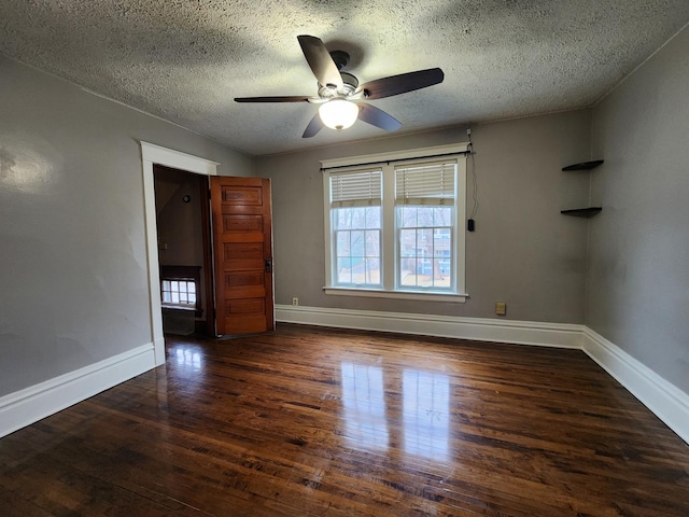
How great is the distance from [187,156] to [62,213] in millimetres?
1360

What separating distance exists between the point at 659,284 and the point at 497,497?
1.85 metres

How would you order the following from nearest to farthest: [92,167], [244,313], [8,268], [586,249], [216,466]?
[216,466] < [8,268] < [92,167] < [586,249] < [244,313]

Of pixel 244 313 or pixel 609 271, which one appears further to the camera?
pixel 244 313

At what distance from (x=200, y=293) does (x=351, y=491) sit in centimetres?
345

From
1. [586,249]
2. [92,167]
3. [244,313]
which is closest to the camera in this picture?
[92,167]

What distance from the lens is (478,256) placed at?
11.1ft

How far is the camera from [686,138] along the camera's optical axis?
180cm

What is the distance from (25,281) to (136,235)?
0.86m

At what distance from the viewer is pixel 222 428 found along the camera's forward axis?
1.92m

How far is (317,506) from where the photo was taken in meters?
1.33

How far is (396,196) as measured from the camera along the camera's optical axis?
3.67 metres

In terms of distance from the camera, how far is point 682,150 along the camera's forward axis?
183cm

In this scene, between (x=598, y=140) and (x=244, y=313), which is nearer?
(x=598, y=140)

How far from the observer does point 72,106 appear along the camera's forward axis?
229cm

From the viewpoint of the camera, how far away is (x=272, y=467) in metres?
1.57

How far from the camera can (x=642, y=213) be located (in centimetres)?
221

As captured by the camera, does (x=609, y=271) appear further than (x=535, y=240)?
No

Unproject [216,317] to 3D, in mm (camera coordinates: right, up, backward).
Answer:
(-1590, -731, -3672)

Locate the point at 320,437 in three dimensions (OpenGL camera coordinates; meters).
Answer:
(-0.15, -1.10, -1.80)

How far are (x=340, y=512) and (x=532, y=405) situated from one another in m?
1.58

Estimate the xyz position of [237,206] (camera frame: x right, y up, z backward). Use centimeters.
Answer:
(-134, 65, -367)

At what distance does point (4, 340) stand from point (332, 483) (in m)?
2.29
